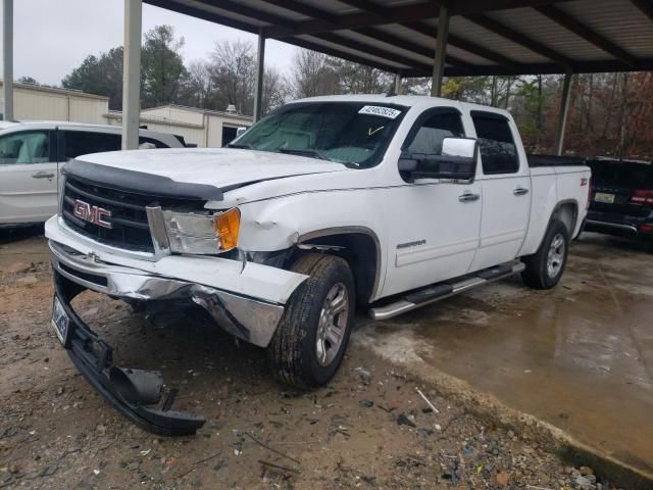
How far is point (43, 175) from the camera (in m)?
7.27
